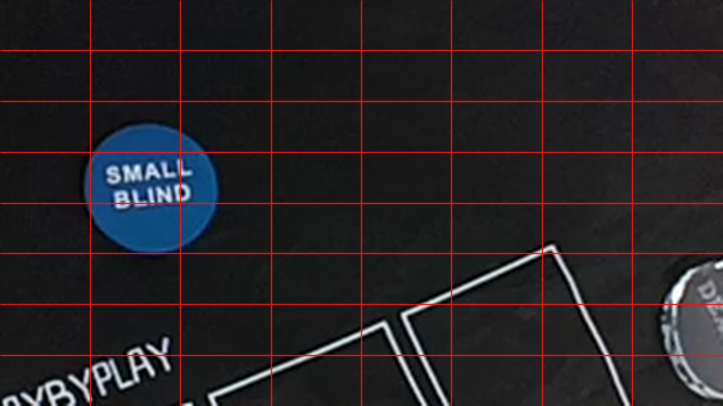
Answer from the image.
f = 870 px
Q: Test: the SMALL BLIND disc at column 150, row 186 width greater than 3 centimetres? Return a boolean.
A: true
